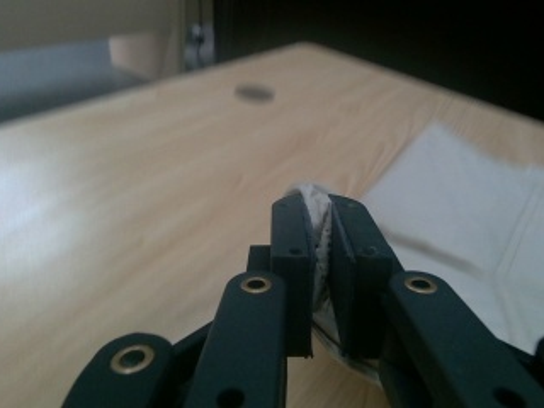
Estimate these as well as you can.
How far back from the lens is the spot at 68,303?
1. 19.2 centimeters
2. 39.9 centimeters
1
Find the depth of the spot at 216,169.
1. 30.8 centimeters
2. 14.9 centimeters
1
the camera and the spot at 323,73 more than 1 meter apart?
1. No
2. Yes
1
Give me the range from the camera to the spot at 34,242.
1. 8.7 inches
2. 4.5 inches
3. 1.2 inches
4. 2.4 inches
1
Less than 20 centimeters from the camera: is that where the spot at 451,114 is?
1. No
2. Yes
1
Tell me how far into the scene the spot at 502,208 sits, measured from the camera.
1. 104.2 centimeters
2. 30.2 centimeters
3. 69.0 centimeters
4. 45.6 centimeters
2
